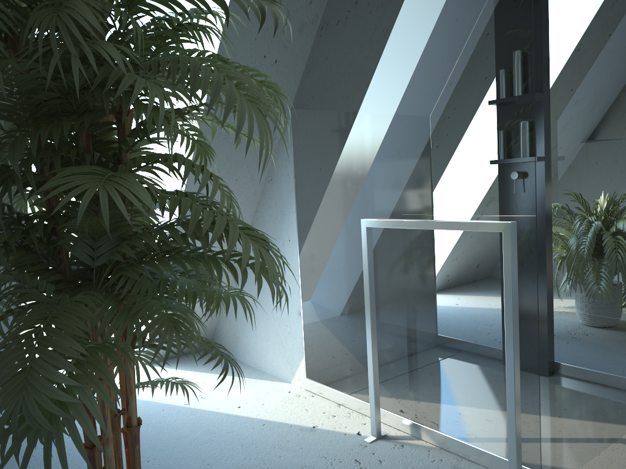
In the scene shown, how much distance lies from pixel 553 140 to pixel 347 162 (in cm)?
107

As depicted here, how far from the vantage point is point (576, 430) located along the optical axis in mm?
2099

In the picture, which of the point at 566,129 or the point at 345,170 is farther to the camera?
the point at 566,129

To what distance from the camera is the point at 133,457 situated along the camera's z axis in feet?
4.05

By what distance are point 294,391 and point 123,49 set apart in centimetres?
210

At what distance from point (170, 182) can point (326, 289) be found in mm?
924

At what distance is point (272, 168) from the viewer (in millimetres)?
2707

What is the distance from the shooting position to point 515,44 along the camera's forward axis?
1.63m

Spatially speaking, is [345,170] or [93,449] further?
[345,170]

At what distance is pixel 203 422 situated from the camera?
2.36 m

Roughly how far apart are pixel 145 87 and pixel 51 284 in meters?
0.47

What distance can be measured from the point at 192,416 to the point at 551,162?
6.74ft

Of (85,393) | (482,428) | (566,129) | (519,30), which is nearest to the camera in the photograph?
(85,393)

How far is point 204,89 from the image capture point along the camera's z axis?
2.92 feet

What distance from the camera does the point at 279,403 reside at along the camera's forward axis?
2519 millimetres

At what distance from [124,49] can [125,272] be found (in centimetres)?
41

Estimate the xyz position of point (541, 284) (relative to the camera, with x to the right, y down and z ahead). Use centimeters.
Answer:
(112, 25, 265)

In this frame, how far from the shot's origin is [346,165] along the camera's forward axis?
7.46 ft

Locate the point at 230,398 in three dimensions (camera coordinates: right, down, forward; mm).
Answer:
(-399, 791, 2612)

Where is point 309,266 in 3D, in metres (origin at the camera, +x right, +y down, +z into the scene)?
(-0.02, 0.15, 2.55)

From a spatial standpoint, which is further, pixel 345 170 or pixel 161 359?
pixel 345 170

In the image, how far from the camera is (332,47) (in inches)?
89.3

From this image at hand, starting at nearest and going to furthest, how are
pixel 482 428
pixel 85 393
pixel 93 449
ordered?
pixel 85 393 < pixel 93 449 < pixel 482 428
